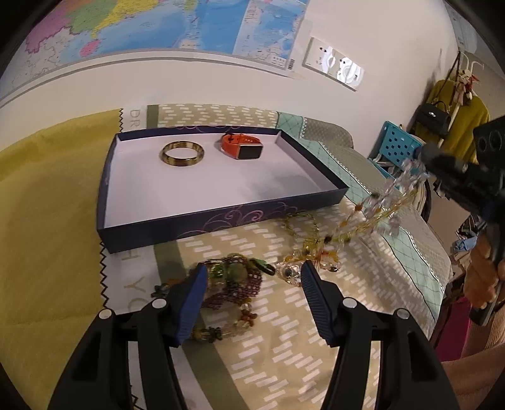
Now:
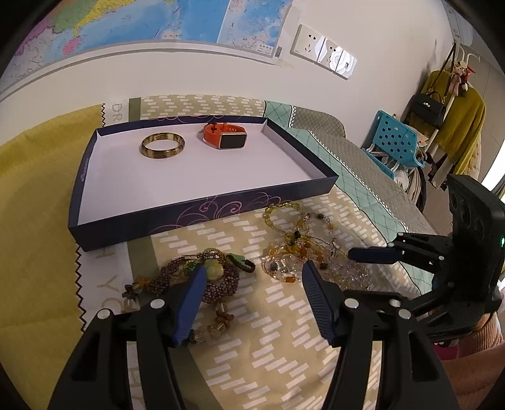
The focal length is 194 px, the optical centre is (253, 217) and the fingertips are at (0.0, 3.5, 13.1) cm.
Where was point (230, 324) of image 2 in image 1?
[254, 322]
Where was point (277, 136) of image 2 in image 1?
[291, 147]
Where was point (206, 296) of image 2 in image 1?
[232, 296]
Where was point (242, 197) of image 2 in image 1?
[264, 207]
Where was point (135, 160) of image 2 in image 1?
[156, 167]
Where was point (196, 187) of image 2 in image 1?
[218, 196]
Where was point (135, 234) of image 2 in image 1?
[161, 238]
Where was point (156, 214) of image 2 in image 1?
[181, 220]
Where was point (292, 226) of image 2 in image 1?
[306, 234]
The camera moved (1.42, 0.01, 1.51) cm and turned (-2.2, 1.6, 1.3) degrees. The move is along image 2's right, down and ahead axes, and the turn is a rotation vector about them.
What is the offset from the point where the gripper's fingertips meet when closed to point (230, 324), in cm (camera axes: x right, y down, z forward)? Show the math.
In image 1: (254, 322)
Lens distortion: too large to triangulate
Depth by eye ≈ 12.1 cm
Right of the camera ≈ -1.6 cm
Down from the camera ≈ 7.5 cm
From the fingertips = (right, down, depth) − fingertips = (-1.6, 7.5, 12.1) − (0.0, 3.5, 13.1) = (-1.6, 4.0, -1.0) cm
Is that point where the fingertips would close? no
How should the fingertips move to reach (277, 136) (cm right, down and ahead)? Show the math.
In image 1: (291, 147)
Lens distortion: small
Corrected for the turn = (291, 147) rotated by (2.2, -1.6, -1.3) degrees = (284, 138)
Disparity in x = 284 − 277 = 7 px, too small to triangulate
Depth by eye ≈ 31.9 cm
Right of the camera ≈ 4.3 cm
Down from the camera ≈ -14.4 cm
From the fingertips = (right, down, depth) − fingertips = (4.3, -14.4, 31.9) − (0.0, 3.5, 13.1) = (4.3, -17.9, 18.8) cm
Is that point where the fingertips would close? no
